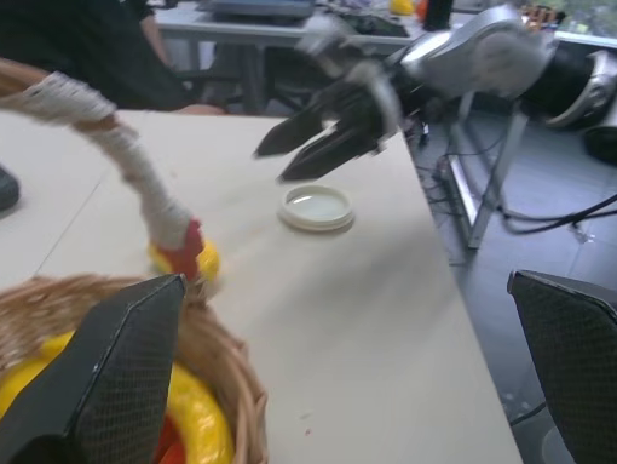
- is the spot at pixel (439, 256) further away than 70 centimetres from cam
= No.
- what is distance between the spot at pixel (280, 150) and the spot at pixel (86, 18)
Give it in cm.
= 77.8
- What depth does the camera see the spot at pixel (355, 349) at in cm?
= 36.8
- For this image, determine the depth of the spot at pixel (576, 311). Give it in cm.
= 8.1
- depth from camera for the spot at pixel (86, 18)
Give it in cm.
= 97.2
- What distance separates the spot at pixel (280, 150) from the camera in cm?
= 43.4
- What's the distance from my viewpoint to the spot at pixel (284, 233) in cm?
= 48.6
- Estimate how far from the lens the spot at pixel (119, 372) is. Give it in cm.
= 6.5
